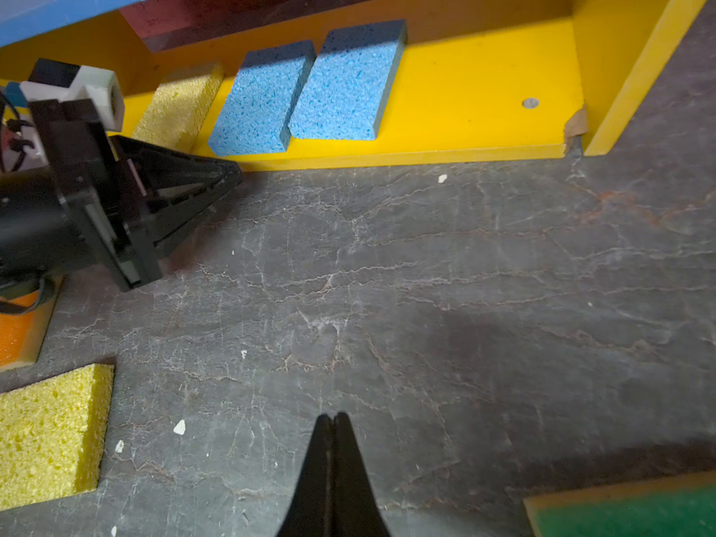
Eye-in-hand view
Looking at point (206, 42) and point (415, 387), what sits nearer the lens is point (415, 387).
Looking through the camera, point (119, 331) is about 23.0 centimetres away.
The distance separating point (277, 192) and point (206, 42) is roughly 27.4 centimetres.
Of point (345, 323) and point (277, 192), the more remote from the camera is point (277, 192).
